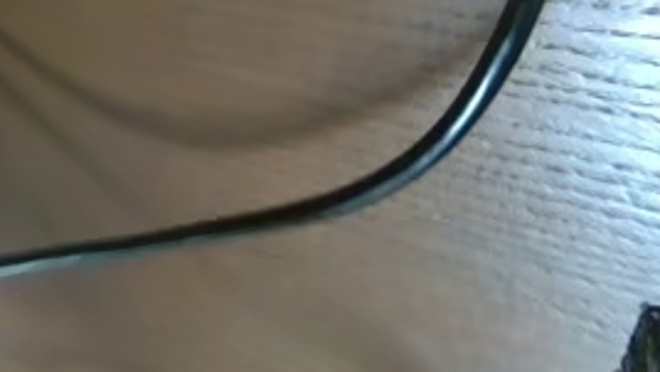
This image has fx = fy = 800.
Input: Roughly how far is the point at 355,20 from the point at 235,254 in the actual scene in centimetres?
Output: roughly 8.8 centimeters
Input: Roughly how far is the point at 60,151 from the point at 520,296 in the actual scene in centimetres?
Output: roughly 13.2 centimeters
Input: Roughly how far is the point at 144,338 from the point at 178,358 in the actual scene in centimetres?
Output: roughly 1.4 centimeters
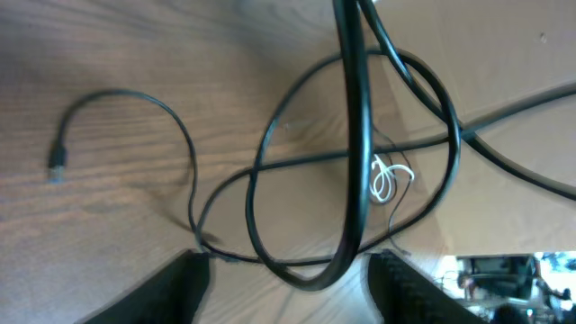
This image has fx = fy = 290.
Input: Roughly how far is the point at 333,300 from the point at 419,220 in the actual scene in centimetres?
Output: roughly 44.8 centimeters
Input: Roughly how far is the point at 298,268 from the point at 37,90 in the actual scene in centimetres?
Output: roughly 37.9 centimeters
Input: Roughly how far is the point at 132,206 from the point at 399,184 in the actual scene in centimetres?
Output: roughly 66.0 centimeters
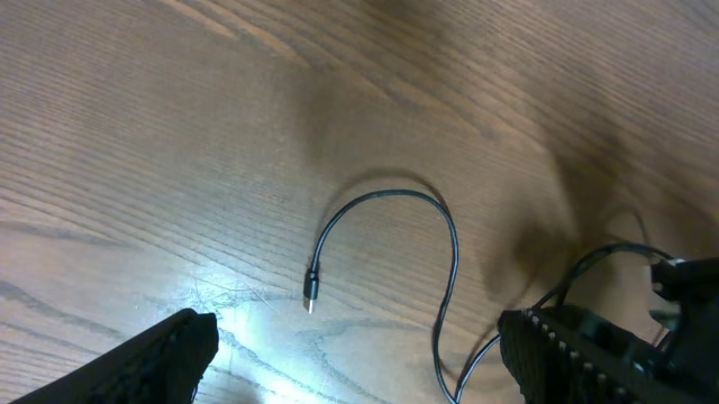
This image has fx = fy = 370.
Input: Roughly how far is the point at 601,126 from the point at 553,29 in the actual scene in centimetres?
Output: roughly 10.4 centimeters
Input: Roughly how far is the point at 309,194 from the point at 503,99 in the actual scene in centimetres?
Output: roughly 19.8 centimeters
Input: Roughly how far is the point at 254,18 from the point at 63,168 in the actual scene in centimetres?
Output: roughly 18.7 centimeters
